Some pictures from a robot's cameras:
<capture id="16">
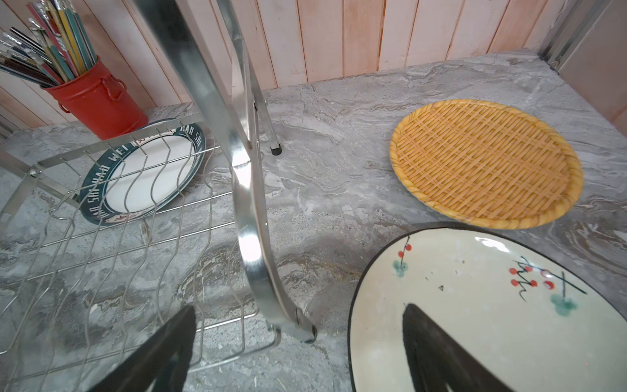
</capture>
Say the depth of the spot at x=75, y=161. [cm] ~42.5cm
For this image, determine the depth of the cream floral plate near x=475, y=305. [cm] ~18.6cm
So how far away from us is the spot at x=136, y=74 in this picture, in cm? ~45.4cm
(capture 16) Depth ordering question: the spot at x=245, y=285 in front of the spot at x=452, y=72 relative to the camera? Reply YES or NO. YES
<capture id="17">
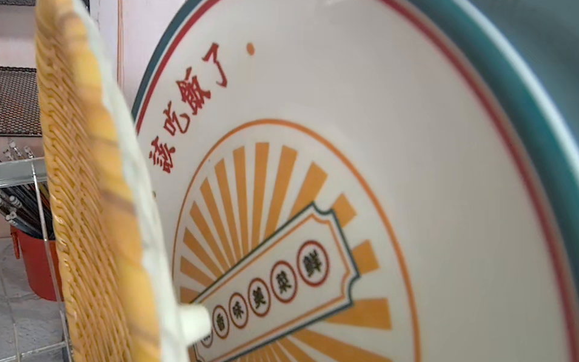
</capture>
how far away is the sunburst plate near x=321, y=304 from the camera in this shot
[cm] ~11.7cm
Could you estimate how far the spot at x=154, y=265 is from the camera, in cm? ~6.2cm
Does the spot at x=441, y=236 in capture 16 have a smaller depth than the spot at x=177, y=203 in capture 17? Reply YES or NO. NO
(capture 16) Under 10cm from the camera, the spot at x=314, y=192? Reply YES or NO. NO
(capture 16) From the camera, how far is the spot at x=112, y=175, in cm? ~36.2cm
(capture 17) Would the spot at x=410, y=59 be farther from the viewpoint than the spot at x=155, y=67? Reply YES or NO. NO
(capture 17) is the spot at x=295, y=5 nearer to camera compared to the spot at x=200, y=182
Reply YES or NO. YES
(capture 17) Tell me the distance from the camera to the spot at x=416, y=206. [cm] ~9.3cm
